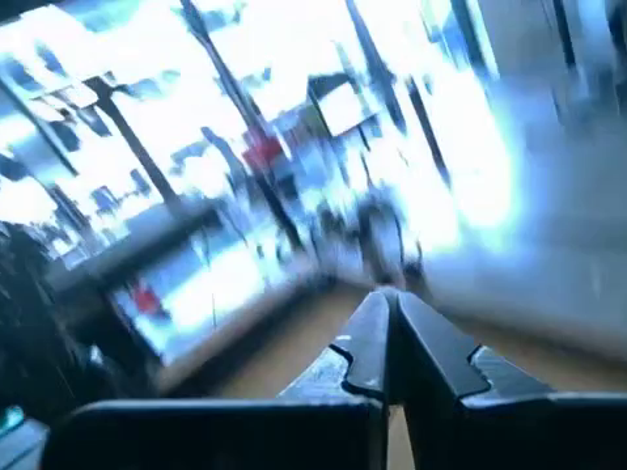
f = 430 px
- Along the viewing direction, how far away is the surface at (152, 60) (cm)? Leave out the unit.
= 290.9
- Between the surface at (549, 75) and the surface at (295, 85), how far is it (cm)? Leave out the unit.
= 199.6
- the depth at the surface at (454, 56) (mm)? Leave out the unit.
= 3640
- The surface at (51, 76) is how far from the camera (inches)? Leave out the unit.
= 104.1
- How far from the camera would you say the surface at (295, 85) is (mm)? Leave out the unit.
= 3318
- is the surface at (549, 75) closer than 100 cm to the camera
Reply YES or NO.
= NO.
